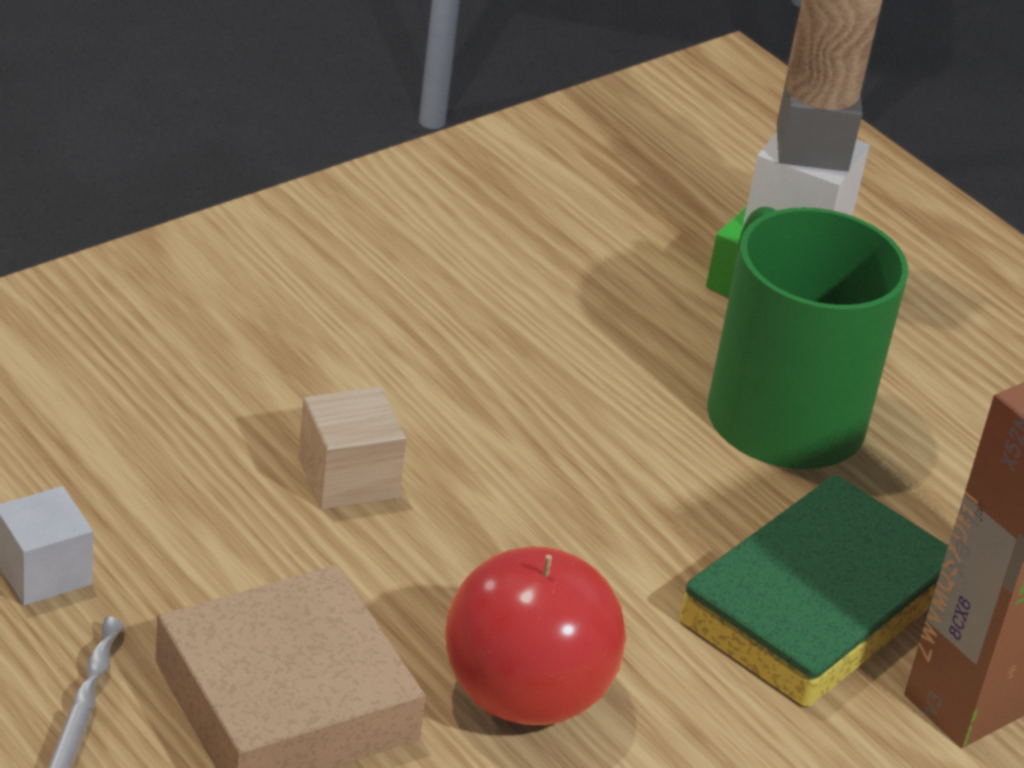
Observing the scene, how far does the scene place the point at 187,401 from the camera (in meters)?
1.234

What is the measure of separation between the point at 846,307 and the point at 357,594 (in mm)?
266

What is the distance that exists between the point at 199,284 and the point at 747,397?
11.23 inches

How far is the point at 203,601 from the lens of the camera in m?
1.131

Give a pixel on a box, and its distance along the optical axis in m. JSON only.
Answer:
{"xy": [289, 675], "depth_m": 1.063}

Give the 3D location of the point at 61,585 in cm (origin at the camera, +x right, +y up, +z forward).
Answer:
(-19.5, -8.7, 112.1)

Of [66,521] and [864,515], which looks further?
[864,515]

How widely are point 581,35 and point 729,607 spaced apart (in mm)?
1835

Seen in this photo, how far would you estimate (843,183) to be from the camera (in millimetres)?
1303

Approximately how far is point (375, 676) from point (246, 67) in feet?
5.831

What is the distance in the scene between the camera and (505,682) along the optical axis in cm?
105.6

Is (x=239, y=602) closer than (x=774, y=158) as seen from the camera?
Yes

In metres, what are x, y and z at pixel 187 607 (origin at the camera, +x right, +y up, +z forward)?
(-0.136, -0.094, 1.087)

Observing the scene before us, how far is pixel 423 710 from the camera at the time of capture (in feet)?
3.509

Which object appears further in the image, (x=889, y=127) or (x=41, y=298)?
(x=889, y=127)

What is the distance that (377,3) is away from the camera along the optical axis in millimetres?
2903

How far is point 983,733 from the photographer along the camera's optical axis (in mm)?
1117

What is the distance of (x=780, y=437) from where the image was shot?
48.64 inches
